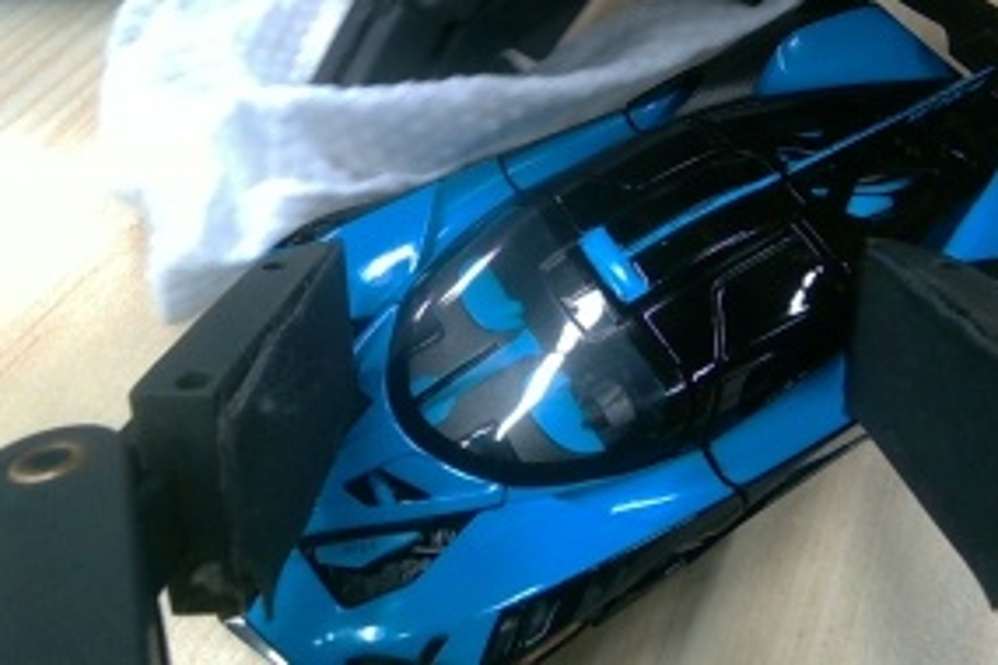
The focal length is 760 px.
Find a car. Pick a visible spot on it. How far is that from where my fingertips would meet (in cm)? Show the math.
Where the fingertips would meet: pixel (594, 295), depth: about 11.4 cm
Car: pixel (604, 285), depth: about 10.3 cm
Forward = object depth - fingertip depth = 10.3 - 11.4 = -1.1 cm
Right of the fingertips: about 0.0 cm
Down from the fingertips: about -0.2 cm
Straight-line distance = sqrt(forward^2 + right^2 + down^2) = sqrt((-1.1)^2 + 0.0^2 + (-0.2)^2) = 1.1 cm
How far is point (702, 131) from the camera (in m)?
0.12
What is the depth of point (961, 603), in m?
0.11
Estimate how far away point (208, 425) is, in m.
0.06
